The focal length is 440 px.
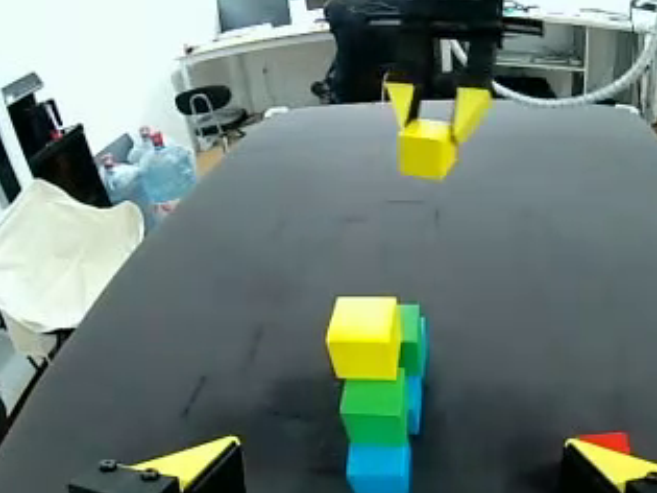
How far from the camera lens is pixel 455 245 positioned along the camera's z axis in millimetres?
391

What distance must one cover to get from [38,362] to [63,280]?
0.33 m

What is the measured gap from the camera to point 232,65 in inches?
124.47

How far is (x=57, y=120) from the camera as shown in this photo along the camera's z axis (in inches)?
63.96

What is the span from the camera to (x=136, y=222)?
51.69 inches

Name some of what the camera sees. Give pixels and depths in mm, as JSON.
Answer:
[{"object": "pyramid", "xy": [376, 381], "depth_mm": 212}]

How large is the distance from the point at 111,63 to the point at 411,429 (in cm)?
266.6

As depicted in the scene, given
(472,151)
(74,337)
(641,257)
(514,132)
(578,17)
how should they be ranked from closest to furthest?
(641,257), (74,337), (472,151), (514,132), (578,17)

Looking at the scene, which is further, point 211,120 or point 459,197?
point 211,120

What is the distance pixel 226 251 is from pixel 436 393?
27.3 cm

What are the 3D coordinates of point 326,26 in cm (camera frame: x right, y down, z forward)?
(-5.5, -132.3, 241.6)

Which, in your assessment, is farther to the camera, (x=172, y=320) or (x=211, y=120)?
(x=211, y=120)

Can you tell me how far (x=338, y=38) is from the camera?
184.7 cm

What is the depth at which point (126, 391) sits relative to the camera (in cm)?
31.6

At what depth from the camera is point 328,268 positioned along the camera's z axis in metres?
0.40

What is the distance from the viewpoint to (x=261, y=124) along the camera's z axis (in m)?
0.79

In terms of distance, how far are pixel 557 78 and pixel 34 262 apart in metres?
2.97

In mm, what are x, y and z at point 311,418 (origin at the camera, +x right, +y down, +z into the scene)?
(-13, 111, 270)
